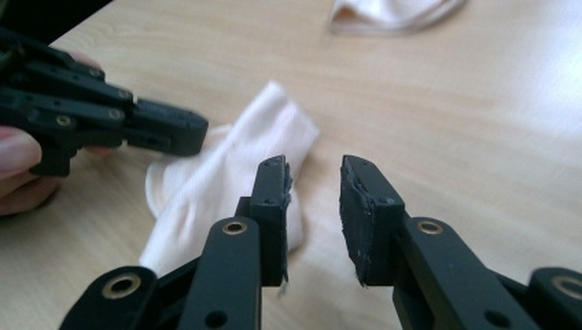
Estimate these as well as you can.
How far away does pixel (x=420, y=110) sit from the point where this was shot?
About 16.3 cm.
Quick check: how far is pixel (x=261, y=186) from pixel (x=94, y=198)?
Best guess: 15.5 cm.
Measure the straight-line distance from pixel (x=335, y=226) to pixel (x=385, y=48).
About 13.2 cm.
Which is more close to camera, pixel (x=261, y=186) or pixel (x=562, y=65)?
Pretty sure it's pixel (x=261, y=186).
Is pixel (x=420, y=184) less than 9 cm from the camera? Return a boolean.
false
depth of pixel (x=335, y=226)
I'd say 13.6 cm.
